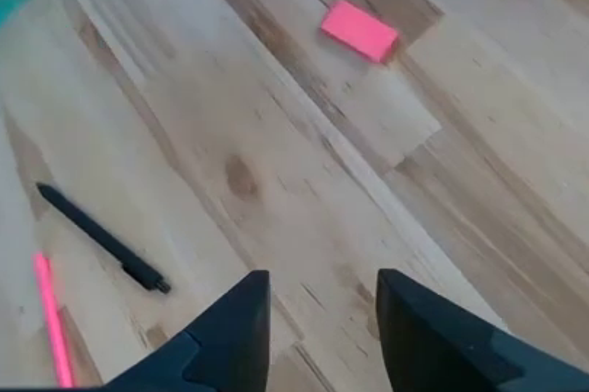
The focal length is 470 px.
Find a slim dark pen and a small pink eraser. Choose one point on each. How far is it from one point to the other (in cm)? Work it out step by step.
Slim dark pen: at (144, 273), depth ≈ 30.2 cm
Small pink eraser: at (348, 25), depth ≈ 28.2 cm
Gap across the image ≈ 19.8 cm
Depth gap = 30.2 - 28.2 = 2.0 cm
Straight-line distance = √(gap across the image² + depth gap²) = √(19.8² + 2.0²) = 19.9 cm
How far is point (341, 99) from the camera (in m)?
0.28
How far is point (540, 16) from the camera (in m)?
0.25
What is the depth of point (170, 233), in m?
0.31
